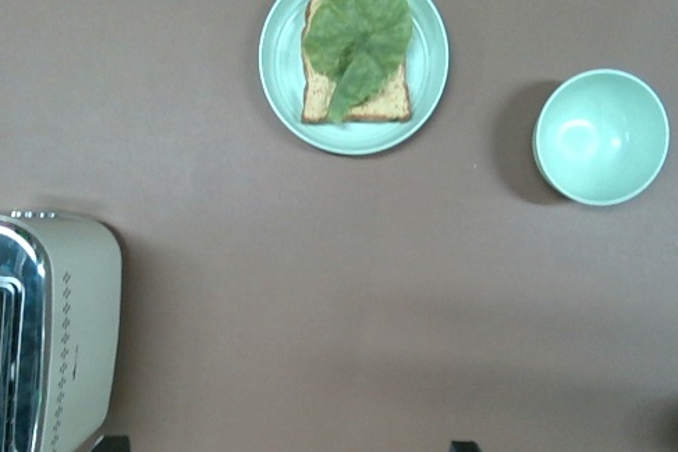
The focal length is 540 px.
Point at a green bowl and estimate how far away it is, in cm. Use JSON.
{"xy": [603, 127], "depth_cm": 58.1}
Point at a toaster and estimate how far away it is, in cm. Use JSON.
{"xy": [24, 284], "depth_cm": 42.9}
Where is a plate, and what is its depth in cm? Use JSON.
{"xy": [281, 71], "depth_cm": 57.8}
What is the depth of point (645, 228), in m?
0.604
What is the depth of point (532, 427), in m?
0.623
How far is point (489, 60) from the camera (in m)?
0.589
